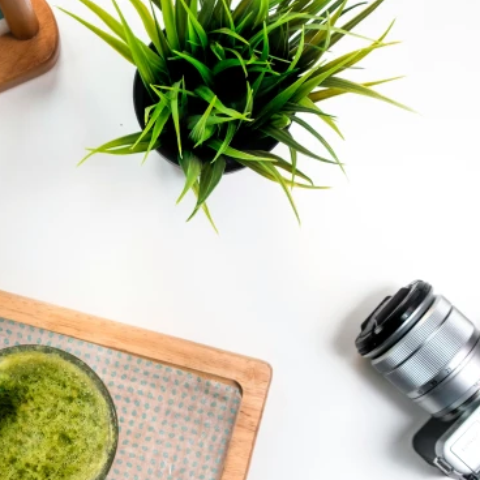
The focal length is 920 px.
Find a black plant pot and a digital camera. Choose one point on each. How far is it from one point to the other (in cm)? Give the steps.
Black plant pot: pixel (171, 142), depth: about 49.4 cm
Digital camera: pixel (470, 375), depth: about 53.8 cm
Difference in the image plane: about 21.8 cm
Depth difference = 53.8 - 49.4 = 4.4 cm
Total distance = sqrt(difference in the image plane^2 + depth difference^2) = sqrt(21.8^2 + 4.4^2) = 22.2 cm
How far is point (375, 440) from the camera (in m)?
0.583
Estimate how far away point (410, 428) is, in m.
0.584
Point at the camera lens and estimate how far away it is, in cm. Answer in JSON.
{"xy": [429, 350], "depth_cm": 53.0}
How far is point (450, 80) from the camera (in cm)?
58.6
